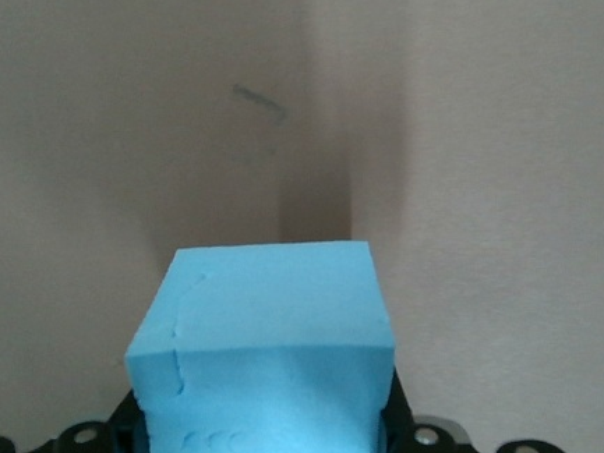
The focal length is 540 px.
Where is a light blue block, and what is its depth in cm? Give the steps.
Pixel: (260, 358)
Edge pixels: (133, 385), (389, 385)
Size in pixels = 389 − 133 = 256 px
Actual size ≈ 5.7 cm
Distance from the camera = focal length × actual size / size in pixels = 540 × 5.7 / 256 = 12.0 cm
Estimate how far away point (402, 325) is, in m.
0.200
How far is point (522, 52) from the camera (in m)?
0.172
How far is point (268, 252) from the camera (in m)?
0.159
